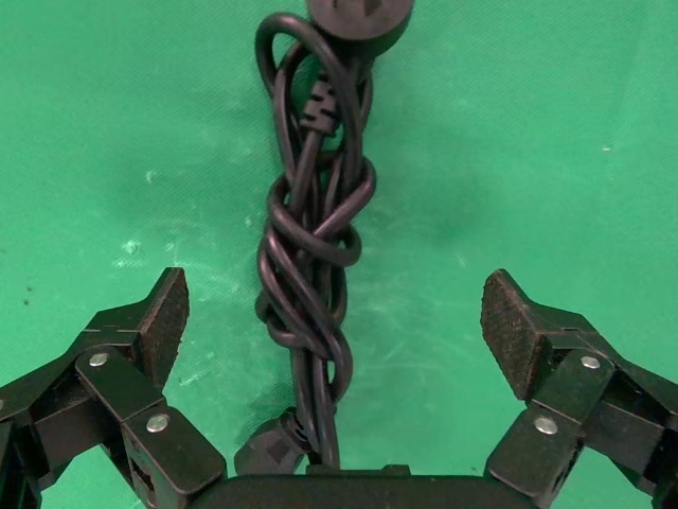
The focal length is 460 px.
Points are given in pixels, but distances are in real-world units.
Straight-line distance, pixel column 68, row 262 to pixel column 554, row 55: 8.7 inches.
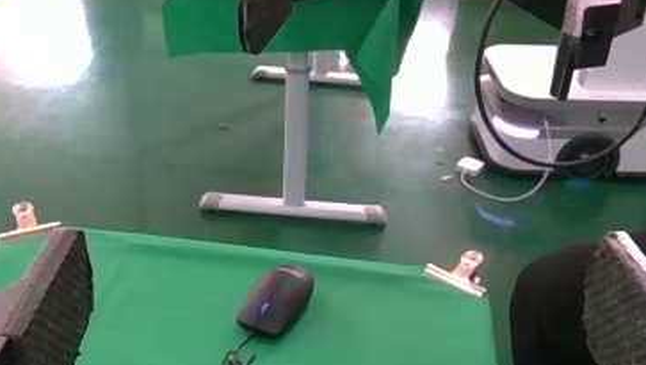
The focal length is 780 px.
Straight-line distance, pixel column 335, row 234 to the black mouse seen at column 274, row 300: 63.7 inches.
